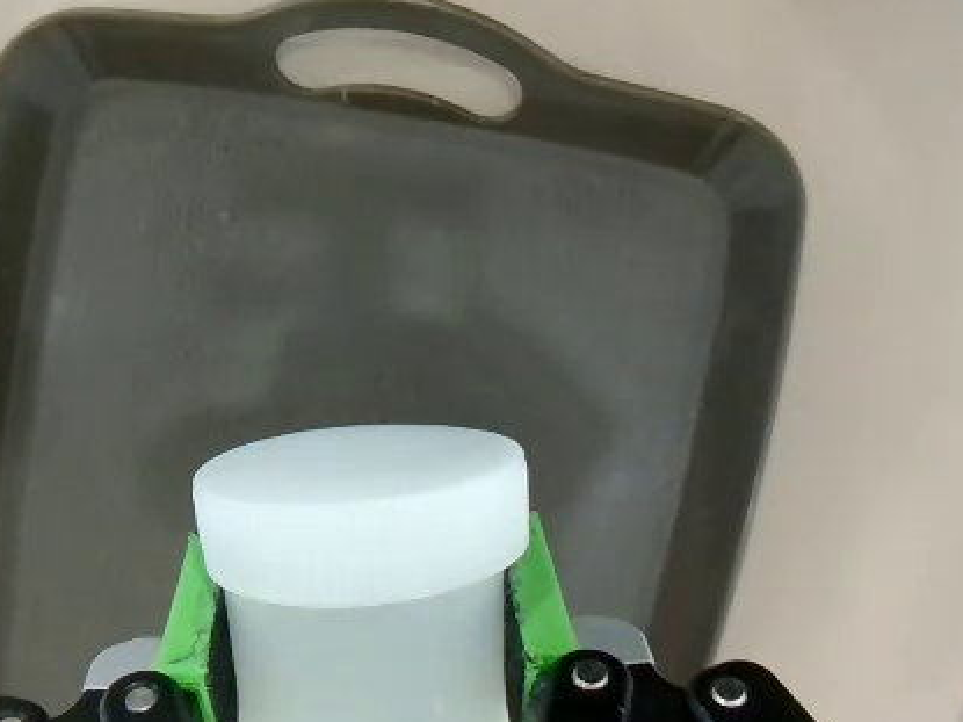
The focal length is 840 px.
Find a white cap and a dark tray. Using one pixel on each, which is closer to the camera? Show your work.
White cap: pixel (346, 516), depth: about 11.9 cm
Dark tray: pixel (212, 258), depth: about 29.3 cm
Depths: 11.9 < 29.3
Closer: white cap
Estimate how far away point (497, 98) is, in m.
0.28
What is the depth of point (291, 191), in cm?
29.0
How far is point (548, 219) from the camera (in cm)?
28.4
